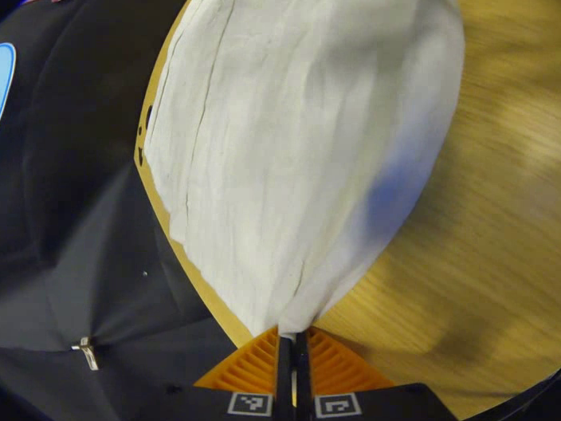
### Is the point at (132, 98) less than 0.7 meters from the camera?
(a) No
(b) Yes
(b)

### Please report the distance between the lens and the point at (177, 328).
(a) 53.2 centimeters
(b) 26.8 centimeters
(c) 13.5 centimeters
(a)

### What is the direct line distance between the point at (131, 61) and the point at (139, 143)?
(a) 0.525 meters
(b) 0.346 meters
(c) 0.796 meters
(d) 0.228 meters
(d)

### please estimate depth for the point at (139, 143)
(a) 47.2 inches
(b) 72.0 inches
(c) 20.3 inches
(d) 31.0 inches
(c)

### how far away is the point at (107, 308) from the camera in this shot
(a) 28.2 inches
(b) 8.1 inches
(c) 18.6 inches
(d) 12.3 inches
(c)

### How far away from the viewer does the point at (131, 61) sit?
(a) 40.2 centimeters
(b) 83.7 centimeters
(a)

